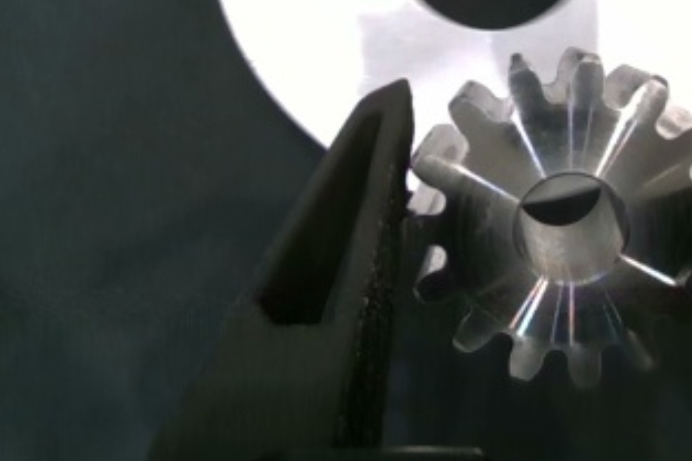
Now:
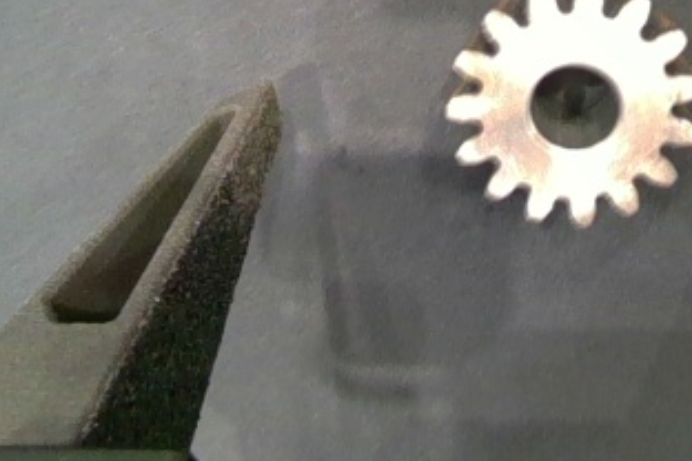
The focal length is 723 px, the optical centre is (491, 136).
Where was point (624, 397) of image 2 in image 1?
out of view
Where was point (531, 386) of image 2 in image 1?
out of view
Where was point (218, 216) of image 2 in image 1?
on the gripper
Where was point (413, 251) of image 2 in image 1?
out of view
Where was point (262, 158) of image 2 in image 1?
on the gripper
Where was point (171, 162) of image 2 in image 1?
on the gripper
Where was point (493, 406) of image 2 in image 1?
out of view
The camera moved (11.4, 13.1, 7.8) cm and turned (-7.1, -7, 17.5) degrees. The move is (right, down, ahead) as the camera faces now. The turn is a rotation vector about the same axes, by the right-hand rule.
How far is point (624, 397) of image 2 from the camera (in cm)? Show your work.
Same point in image 1: out of view, so can't triangulate
Depth by eye ≈ 16.5 cm
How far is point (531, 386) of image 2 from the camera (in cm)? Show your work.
Same point in image 1: out of view, so can't triangulate
Depth by eye ≈ 16.7 cm
